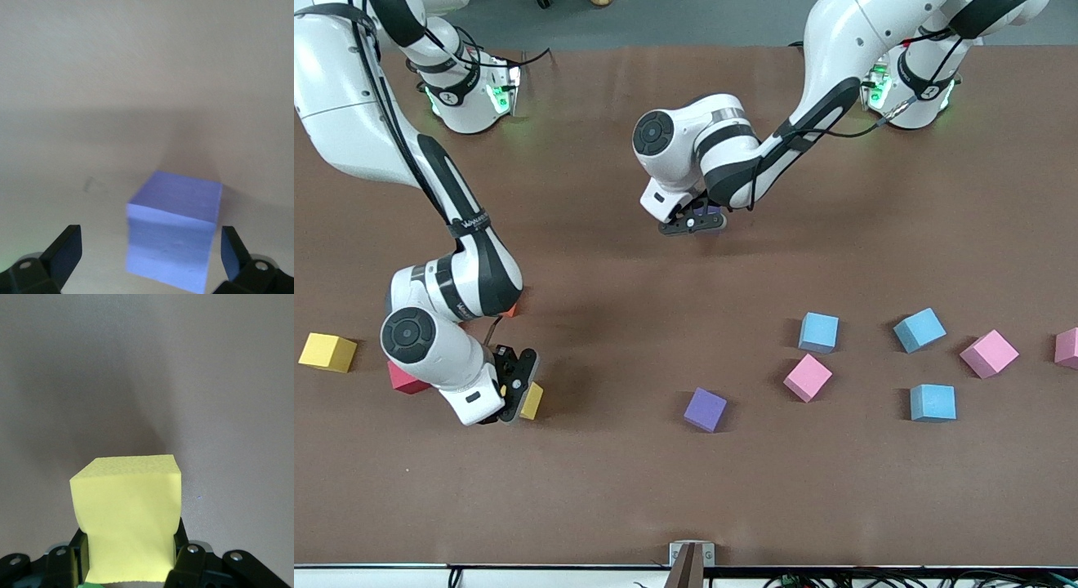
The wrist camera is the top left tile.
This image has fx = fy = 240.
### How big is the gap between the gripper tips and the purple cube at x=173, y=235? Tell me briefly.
roughly 22 mm

